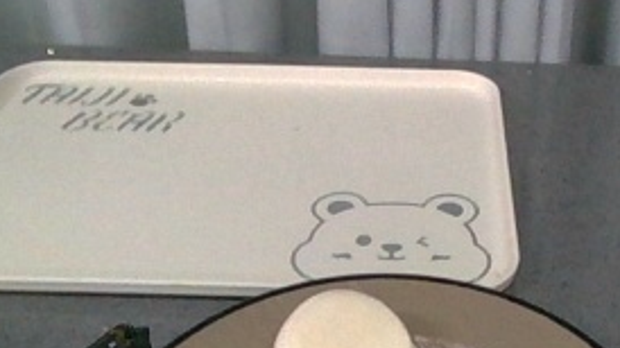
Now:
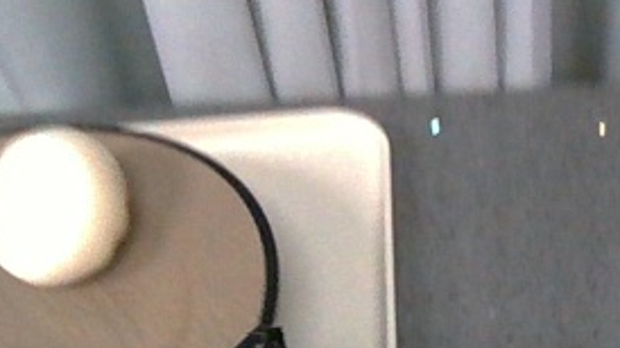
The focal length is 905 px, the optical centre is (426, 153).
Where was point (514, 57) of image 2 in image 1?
[547, 40]
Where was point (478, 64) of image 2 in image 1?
[524, 42]
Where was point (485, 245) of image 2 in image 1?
[532, 126]
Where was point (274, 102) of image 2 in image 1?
[390, 59]
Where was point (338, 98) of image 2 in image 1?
[433, 58]
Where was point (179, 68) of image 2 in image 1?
[334, 27]
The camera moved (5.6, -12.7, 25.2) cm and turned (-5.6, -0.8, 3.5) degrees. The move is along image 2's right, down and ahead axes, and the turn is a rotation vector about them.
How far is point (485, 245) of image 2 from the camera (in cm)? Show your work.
Match in image 1: (532, 126)
Lens distortion: small
Corrected for the turn = (532, 126) rotated by (5.6, 0.8, -3.5) degrees = (541, 30)
Shift in y = 30 - 245 = -215 px
Pixels from centre = 30 - 153 = -123 px
Depth = (focal length * move down - pixels from centre * move ahead) / shift = (905 * (-12.7) - (-123) * 25.2) / (-215) = (-11493.5 - (-3099.6)) / (-215) = -8393.9 / (-215) = 39.0 cm
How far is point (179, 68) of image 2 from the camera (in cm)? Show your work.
Match in image 1: (334, 27)
Lens distortion: small
Corrected for the turn = (334, 27) rotated by (5.6, 0.8, -3.5) degrees = (335, -59)
Shift in x = 335 - 179 = 156 px
Pixels from centre = 335 - 426 = -91 px
Depth = (focal length * move right - pixels from centre * move ahead) / shift = (905 * 5.6 - (-91) * 25.2) / 156 = (5068 - (-2293.2)) / 156 = 7361.2 / 156 = 47.2 cm
